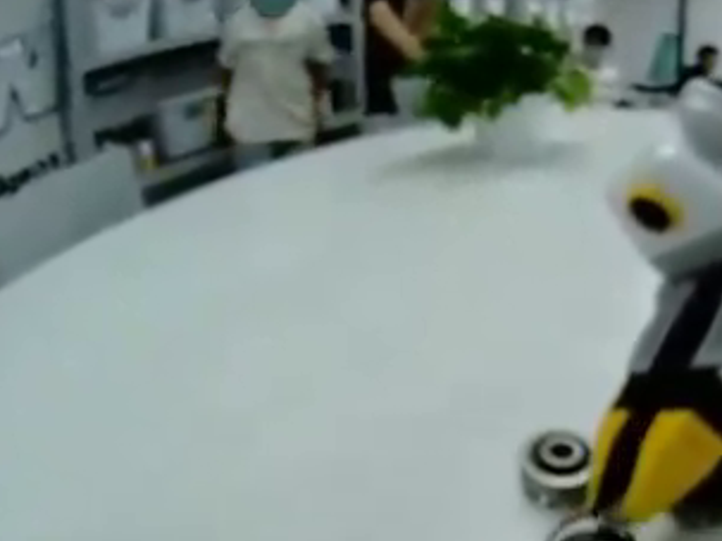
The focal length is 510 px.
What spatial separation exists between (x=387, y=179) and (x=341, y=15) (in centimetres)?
183.4

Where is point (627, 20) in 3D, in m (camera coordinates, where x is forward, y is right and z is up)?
(3.746, 2.152, 2.387)

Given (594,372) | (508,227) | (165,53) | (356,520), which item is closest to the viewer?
(356,520)

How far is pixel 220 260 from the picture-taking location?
0.64 m

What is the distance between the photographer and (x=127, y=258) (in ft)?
2.52

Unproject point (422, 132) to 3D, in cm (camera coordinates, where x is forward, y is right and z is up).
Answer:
(135.4, 15.1, 37.8)

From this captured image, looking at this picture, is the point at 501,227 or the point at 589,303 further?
the point at 501,227

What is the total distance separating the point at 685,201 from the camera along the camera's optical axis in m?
0.19

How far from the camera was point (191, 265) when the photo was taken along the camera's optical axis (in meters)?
0.65

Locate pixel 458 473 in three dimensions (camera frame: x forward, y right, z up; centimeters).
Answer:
(24.6, 4.8, -10.5)

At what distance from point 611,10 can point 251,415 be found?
15.906 ft

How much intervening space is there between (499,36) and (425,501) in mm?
803

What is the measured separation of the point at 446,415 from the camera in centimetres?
29.1

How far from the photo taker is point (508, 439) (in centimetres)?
26.0

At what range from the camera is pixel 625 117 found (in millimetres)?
1406

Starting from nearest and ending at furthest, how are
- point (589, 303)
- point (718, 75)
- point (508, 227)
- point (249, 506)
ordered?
point (249, 506) → point (589, 303) → point (508, 227) → point (718, 75)

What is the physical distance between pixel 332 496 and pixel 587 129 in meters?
1.22

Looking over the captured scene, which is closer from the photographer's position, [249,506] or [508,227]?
[249,506]

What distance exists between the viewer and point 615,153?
0.90m

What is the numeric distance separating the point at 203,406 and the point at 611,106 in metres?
1.84

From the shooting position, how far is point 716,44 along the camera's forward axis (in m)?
3.44

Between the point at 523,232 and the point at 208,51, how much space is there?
249.3cm

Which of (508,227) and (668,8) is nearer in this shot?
(508,227)
